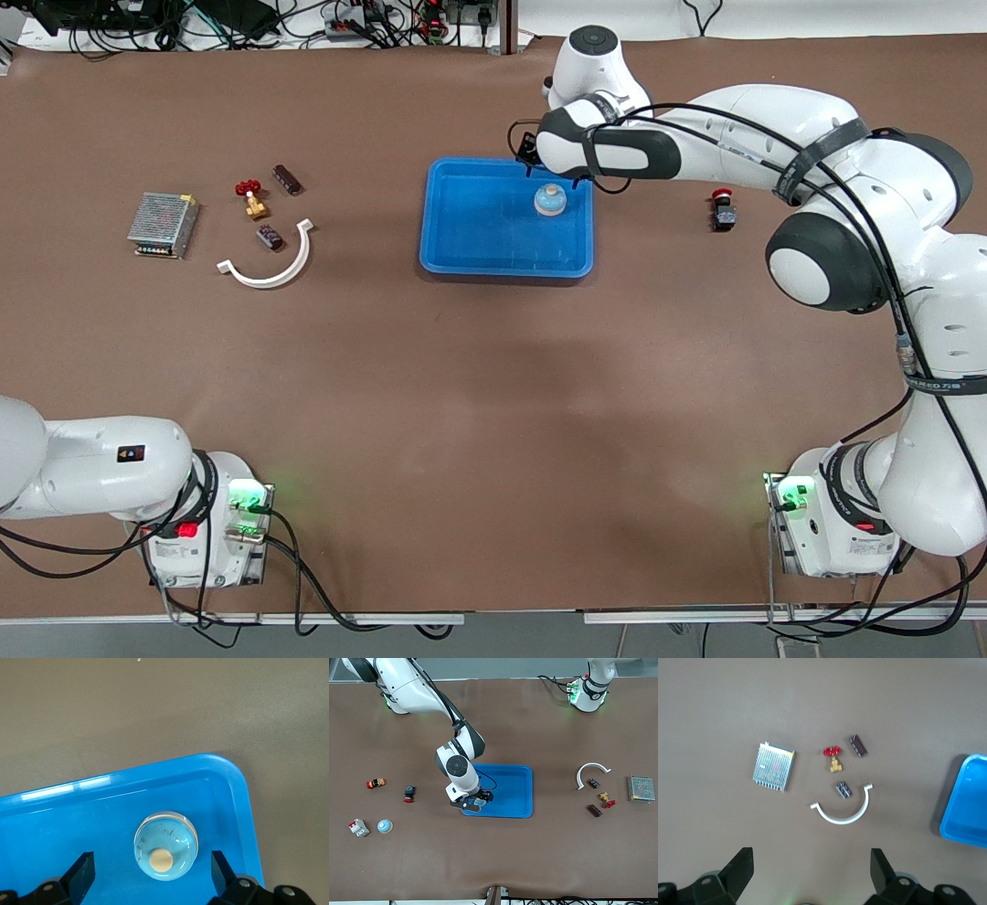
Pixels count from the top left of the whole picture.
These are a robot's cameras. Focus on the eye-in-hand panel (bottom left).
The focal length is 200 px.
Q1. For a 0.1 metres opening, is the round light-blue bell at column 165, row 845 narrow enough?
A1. Yep.

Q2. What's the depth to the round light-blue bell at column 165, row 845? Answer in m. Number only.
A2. 0.169

